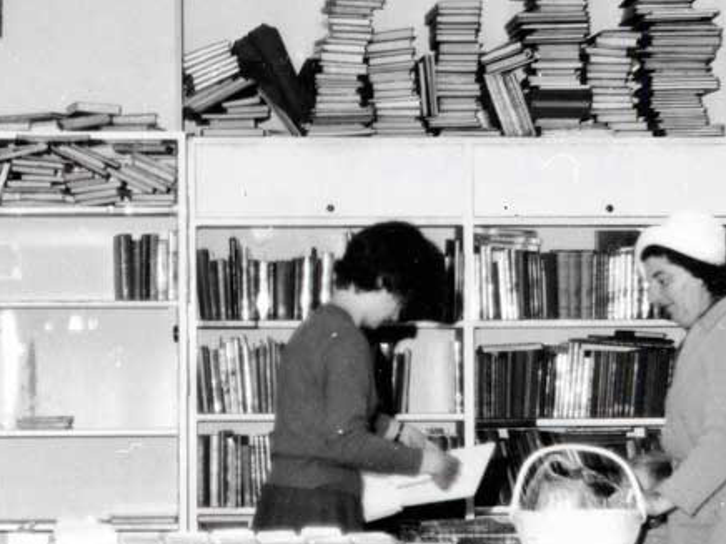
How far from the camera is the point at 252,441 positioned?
20.6 feet

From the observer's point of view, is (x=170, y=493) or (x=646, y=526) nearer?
(x=646, y=526)

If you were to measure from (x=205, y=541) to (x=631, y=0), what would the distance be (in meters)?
3.24

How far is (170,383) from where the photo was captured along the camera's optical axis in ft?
21.8

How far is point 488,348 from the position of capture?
6525 millimetres

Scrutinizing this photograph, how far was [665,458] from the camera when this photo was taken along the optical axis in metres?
5.63

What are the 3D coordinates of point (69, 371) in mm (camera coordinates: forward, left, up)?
(6628, 1030, -349)

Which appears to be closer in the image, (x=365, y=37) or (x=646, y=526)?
(x=646, y=526)

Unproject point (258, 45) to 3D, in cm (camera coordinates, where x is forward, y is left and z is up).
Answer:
(640, 35, 76)

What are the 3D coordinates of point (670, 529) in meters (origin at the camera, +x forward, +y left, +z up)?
(4.72, -0.75, -0.64)

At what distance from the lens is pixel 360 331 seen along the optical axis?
16.2ft

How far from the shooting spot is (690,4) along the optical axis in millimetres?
6604

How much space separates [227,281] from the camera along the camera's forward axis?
6337mm

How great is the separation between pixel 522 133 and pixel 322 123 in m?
0.68

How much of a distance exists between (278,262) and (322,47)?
0.74 m

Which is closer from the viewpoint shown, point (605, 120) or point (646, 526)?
point (646, 526)

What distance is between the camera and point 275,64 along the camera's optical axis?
20.9ft

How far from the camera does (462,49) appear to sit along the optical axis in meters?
6.51

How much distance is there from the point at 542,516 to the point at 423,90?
2.55 metres

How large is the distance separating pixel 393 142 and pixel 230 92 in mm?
575

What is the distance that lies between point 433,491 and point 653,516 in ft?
1.75
